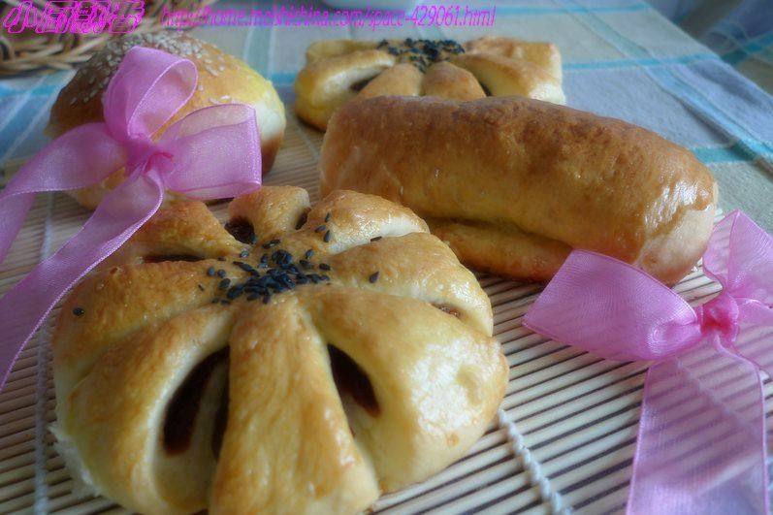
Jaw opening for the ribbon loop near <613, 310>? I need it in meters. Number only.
0.024
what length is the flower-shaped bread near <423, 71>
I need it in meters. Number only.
0.101
